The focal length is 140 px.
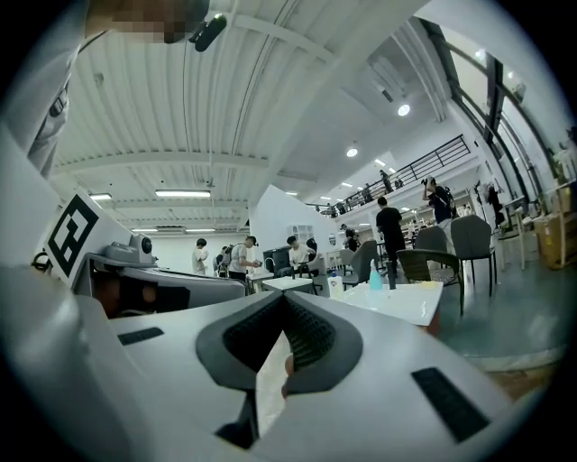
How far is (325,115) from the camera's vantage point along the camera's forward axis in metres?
4.051

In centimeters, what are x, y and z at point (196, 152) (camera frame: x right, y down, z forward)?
(-144.6, -119.7, 182.5)

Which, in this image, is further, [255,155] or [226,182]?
[226,182]

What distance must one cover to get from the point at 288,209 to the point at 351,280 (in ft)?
12.033

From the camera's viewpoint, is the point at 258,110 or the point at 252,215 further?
the point at 252,215

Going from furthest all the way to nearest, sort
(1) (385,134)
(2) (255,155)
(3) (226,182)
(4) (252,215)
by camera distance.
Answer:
1. (1) (385,134)
2. (4) (252,215)
3. (3) (226,182)
4. (2) (255,155)

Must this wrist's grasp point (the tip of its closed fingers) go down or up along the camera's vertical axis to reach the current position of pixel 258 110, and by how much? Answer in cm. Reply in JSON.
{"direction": "up", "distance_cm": 154.2}

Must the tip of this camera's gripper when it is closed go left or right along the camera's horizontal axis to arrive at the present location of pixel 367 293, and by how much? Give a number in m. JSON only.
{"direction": "right", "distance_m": 0.543}

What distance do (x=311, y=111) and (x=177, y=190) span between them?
267.6cm

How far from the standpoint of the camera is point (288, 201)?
4.932m

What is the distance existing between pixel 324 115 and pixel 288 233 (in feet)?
14.629

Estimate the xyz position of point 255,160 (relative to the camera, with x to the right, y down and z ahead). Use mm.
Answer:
(-545, -1190, 2271)

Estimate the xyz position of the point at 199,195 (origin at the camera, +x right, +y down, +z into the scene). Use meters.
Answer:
(-1.788, -0.646, 2.514)

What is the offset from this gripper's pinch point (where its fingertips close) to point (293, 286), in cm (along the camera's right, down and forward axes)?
(8.8, 60.2, 130.6)

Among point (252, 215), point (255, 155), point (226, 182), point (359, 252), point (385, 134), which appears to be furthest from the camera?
point (385, 134)

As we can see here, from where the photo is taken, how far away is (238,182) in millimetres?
3001

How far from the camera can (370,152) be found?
5395 mm

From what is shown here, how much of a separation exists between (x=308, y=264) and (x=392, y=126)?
6675 mm

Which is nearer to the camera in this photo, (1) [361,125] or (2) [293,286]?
(2) [293,286]

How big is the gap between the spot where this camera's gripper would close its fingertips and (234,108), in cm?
204.5

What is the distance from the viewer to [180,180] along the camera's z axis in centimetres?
241.8

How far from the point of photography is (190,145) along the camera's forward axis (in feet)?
5.505

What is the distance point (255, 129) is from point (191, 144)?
1.028m

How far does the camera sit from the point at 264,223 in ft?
13.101

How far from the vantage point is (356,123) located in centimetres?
428.1

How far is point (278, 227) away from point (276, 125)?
296.7 centimetres

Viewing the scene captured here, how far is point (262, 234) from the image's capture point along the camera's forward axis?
150.36 inches
